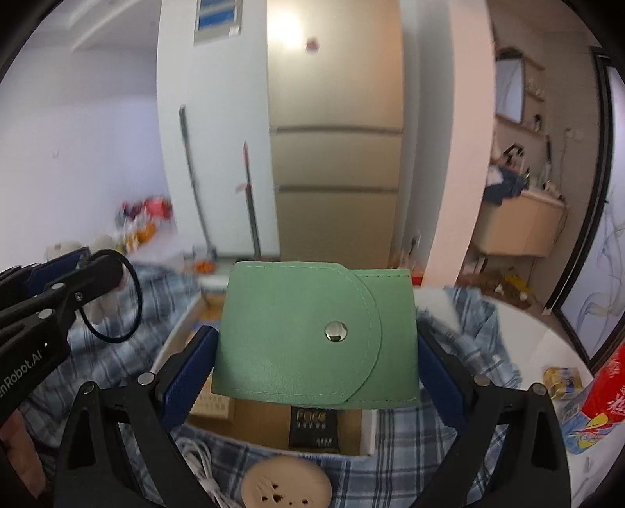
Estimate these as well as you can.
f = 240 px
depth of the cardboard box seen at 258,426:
0.206 m
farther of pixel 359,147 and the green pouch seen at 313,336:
pixel 359,147
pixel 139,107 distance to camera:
1.987 m
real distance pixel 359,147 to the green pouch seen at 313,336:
0.897 m
